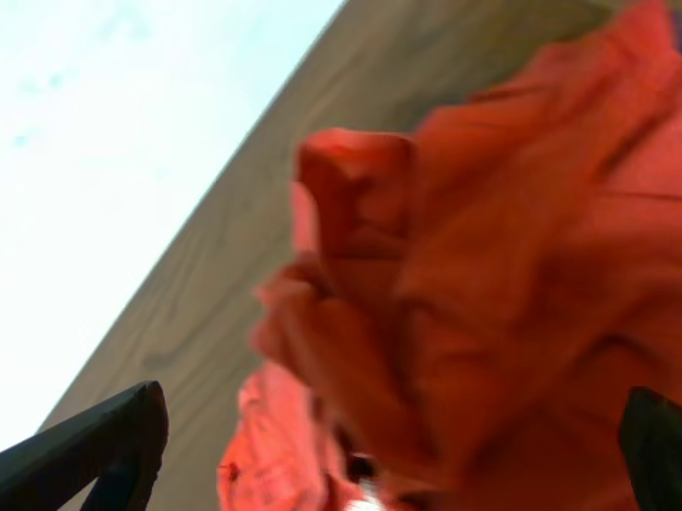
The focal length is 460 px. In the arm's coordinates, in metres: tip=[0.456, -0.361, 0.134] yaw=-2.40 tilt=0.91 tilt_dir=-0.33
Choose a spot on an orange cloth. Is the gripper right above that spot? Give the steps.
Orange cloth: pixel (573, 247)
Going straight down, the gripper lands at: (455, 421)
Gap right in the image: about 0.034 m
Gap up in the image: about 0.042 m
Image right, in the arm's axes = (cos(yaw), sin(yaw)) = (cos(-2.40), sin(-2.40)) = (-0.737, -0.675)
Image up, in the arm's axes = (-sin(yaw), cos(yaw)) = (0.675, -0.737)
Move = gap right * image right + gap up * image up = 0.034 * (-0.737, -0.675) + 0.042 * (0.675, -0.737) = (0.003, -0.054) m
Target = tip + move = (0.456, -0.361) + (0.003, -0.054) = (0.459, -0.415) m
Distance to move = sqrt(0.003^2 + (-0.054)^2) = 0.054 m
Lined up (within 0.02 m)? 0.054 >= 0.02, so no
